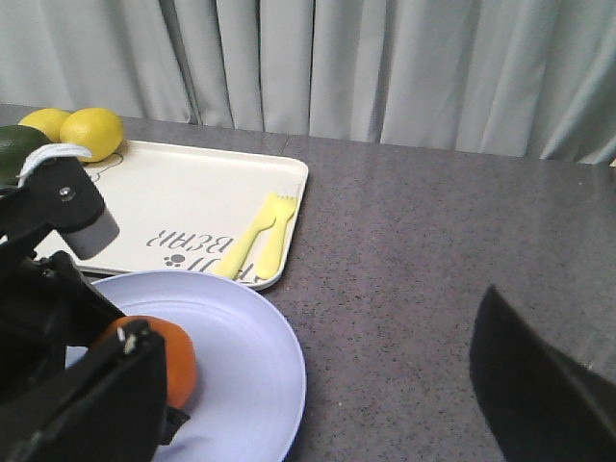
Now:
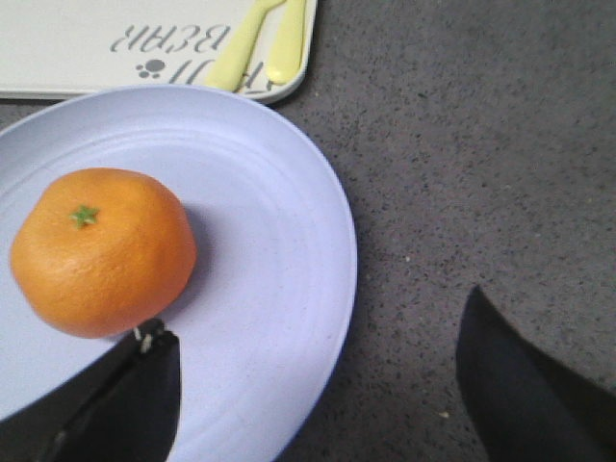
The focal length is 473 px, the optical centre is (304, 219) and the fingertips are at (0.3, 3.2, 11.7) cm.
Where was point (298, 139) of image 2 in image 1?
[274, 314]
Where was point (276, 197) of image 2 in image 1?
[254, 353]
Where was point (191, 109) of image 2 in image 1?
[201, 288]
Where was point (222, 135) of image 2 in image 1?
[221, 307]
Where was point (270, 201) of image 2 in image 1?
[250, 355]
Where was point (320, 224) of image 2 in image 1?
[283, 373]
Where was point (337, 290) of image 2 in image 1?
[290, 413]
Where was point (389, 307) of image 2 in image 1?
[324, 436]
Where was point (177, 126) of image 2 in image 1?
[190, 299]
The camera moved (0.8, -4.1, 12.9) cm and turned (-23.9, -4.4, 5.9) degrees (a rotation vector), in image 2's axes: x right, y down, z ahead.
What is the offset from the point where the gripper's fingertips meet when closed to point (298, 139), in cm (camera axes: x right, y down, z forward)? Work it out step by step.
In image 1: (274, 314)
Lens distortion: small
Corrected for the turn = (274, 314) rotated by (23.9, 4.4, -5.9) degrees = (310, 115)
Disparity in y = 115 - 139 = -24 px
Pixels from centre = 115 - 219 = -104 px
Depth = (focal length * move down - pixels from centre * move ahead) / disparity = (473 * (-4.1) - (-104) * 12.9) / (-24) = (-1939.3 - (-1341.6)) / (-24) = -597.7 / (-24) = 24.9 cm
Right of the camera = (x - centre x) * depth / focal length = (298 - 304) * 24.9 / 473 = -0.3 cm
Down from the camera = (y - centre y) * depth / focal length = (139 - 219) * 24.9 / 473 = -4.2 cm
From the fingertips = (right, down, depth) - fingertips = (-0.3, -4.2, 24.9) - (0.3, 3.2, 11.7) = (-0.6, -7.4, 13.2) cm
If I closed now, would that point be between the fingertips? no
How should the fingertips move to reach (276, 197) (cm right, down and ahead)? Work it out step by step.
In image 1: (254, 353)
Lens distortion: small
Corrected for the turn = (254, 353) rotated by (23.9, 4.4, -5.9) degrees = (295, 154)
Disparity in y = 154 - 197 = -43 px
Pixels from centre = 154 - 219 = -65 px
Depth = (focal length * move down - pixels from centre * move ahead) / disparity = (473 * (-4.1) - (-65) * 12.9) / (-43) = (-1939.3 - (-838.5)) / (-43) = -1100.8 / (-43) = 25.6 cm
Right of the camera = (x - centre x) * depth / focal length = (276 - 304) * 25.6 / 473 = -1.5 cm
Down from the camera = (y - centre y) * depth / focal length = (197 - 219) * 25.6 / 473 = -1.2 cm
From the fingertips = (right, down, depth) - fingertips = (-1.5, -1.2, 25.6) - (0.3, 3.2, 11.7) = (-1.8, -4.4, 13.9) cm
If I closed now, would that point be between the fingertips? no
